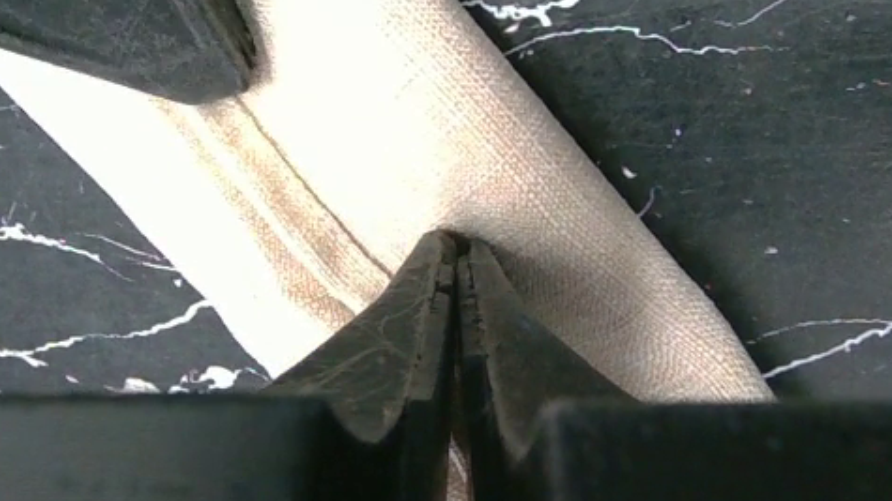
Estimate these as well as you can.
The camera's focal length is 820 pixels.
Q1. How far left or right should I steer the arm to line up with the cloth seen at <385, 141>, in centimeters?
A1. 1.2 centimeters left

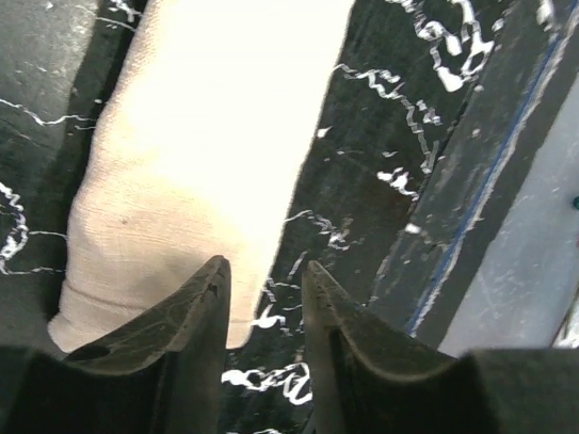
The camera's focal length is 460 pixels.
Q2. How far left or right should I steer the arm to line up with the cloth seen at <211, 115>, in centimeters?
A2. 1.7 centimeters left

